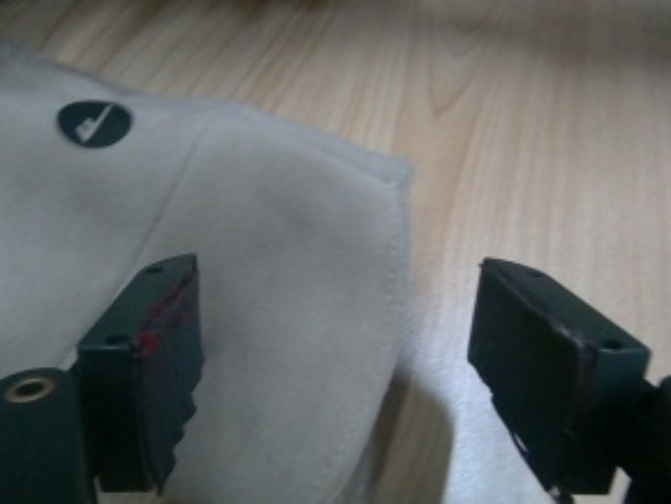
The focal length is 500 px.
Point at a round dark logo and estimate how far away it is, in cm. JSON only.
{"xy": [96, 121], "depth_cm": 10.3}
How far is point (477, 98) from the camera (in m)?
0.166
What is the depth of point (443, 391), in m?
0.115
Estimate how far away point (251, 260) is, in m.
0.100
